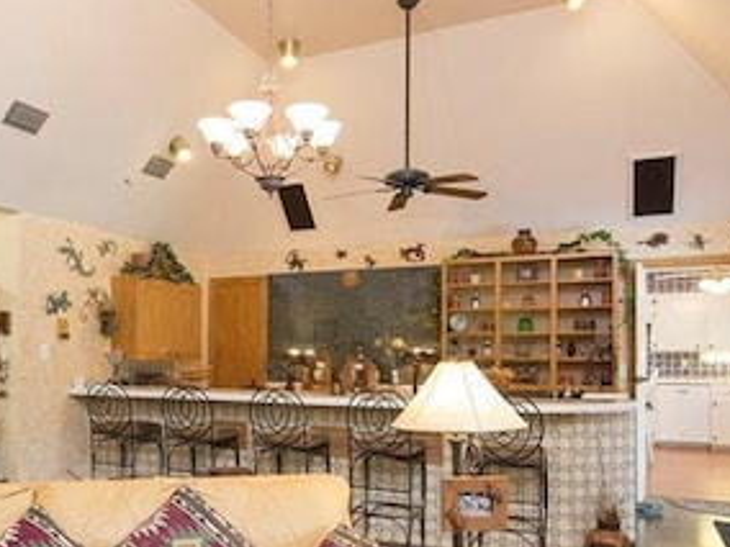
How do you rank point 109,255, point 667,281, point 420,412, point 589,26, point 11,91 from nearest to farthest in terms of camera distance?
1. point 420,412
2. point 11,91
3. point 589,26
4. point 109,255
5. point 667,281

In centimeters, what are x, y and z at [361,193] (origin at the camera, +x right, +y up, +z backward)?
(-9, 75, -749)

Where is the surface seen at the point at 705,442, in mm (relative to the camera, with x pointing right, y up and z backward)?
(4233, -2223, -10213)

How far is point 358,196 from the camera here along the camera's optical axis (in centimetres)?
752

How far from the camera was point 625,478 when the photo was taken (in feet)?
17.0

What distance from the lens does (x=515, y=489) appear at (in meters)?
5.19

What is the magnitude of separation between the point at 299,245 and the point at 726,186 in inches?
151

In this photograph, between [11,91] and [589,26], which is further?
[589,26]

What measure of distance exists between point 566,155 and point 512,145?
45 cm

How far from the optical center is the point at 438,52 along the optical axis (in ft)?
20.5

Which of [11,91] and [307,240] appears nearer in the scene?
[11,91]

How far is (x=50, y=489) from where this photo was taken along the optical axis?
256 centimetres

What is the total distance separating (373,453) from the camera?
4.91 meters

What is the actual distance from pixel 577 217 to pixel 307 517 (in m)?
5.17

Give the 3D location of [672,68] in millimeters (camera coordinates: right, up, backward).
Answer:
(2163, 1458, -6137)

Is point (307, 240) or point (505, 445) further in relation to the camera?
point (307, 240)

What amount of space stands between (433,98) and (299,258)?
2.33 meters

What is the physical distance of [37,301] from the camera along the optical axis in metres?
6.01

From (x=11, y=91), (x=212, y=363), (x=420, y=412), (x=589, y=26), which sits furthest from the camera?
(x=212, y=363)

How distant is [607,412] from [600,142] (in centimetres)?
258

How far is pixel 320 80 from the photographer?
6.61m

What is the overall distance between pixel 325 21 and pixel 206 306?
12.2 ft

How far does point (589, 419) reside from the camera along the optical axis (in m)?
5.16
